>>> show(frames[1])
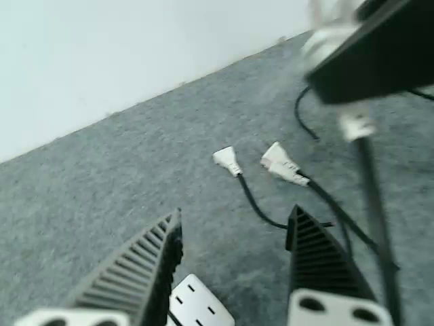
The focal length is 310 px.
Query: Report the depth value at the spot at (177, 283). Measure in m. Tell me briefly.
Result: Looks like 0.255 meters.
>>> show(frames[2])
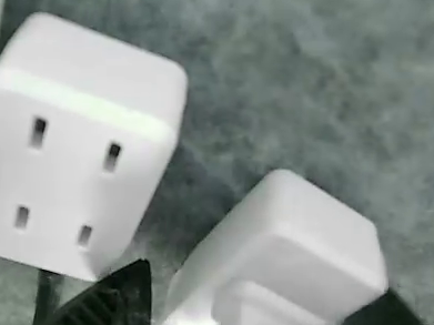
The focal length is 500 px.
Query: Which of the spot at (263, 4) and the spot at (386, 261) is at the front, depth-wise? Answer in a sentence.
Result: It looks like the spot at (263, 4) is nearer.
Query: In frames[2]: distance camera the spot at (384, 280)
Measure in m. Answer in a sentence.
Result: It's roughly 0.097 meters from the lens.
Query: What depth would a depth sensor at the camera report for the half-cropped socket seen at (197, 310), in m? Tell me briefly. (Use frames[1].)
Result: Looks like 0.221 meters.
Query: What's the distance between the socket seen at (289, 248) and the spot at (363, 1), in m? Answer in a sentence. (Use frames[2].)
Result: I'd say 0.046 meters.
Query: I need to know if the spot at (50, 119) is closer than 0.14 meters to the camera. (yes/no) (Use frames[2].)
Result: Yes
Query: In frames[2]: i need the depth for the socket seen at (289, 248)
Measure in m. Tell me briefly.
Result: 0.090 meters, roughly.
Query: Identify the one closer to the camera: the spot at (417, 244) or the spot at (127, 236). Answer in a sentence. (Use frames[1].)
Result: It looks like the spot at (417, 244) is nearer.
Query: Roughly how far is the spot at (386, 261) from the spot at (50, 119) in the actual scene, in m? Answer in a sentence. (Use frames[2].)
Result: That's roughly 0.086 meters.
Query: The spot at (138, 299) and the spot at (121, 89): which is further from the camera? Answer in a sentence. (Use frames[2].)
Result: The spot at (138, 299) sits farther back.
